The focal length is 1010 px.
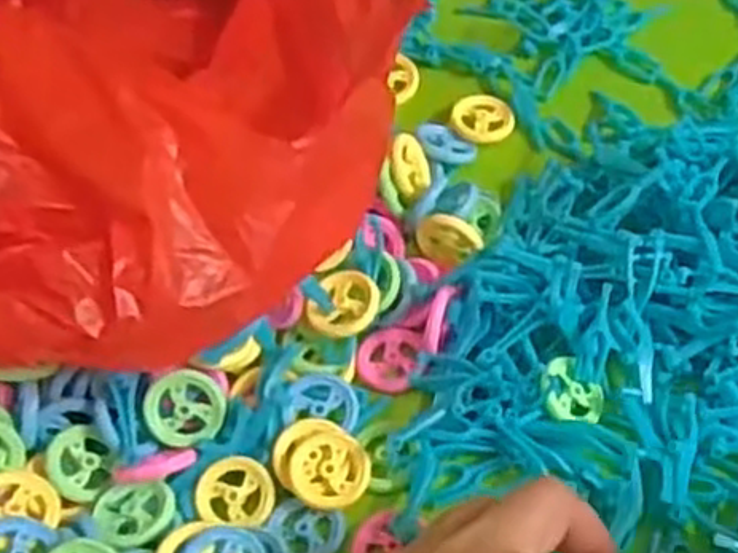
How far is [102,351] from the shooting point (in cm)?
33.9

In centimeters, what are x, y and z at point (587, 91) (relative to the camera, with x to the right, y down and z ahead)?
(10.4, -8.8, 48.5)

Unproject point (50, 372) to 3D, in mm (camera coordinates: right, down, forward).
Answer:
(-118, 37, 403)

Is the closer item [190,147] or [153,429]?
[190,147]

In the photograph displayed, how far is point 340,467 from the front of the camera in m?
0.38

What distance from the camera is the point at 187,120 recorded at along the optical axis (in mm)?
338

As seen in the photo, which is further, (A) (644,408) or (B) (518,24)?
(B) (518,24)

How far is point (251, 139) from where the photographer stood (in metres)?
0.34

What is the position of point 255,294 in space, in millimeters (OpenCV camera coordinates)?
(-37, 7, 350)

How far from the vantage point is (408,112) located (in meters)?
0.50

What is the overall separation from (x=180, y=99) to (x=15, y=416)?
13.7 centimetres

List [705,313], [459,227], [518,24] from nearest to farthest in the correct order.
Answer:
1. [705,313]
2. [459,227]
3. [518,24]

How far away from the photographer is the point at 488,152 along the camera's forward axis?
0.47 m

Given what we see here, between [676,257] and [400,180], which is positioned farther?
[400,180]

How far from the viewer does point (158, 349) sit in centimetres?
34.6

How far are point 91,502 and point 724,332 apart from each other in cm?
24.6

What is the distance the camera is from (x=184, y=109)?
0.34 m

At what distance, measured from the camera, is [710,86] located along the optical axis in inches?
18.73

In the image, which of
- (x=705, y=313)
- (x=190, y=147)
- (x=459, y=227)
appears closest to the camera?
(x=190, y=147)

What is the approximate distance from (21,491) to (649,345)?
9.37 inches

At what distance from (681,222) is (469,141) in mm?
114

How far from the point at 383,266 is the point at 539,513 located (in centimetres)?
15.1

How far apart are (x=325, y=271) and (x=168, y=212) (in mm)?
96
